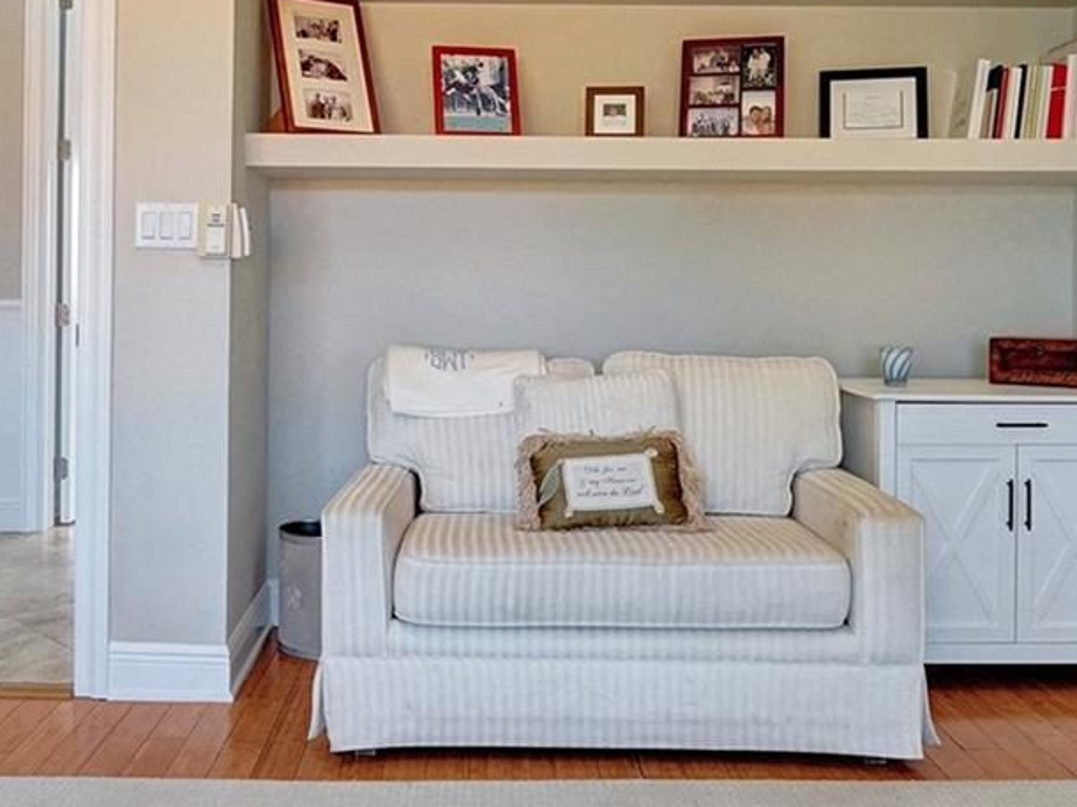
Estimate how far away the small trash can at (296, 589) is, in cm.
292.2
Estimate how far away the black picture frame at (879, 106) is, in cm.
324.4
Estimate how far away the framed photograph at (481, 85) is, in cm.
321.5
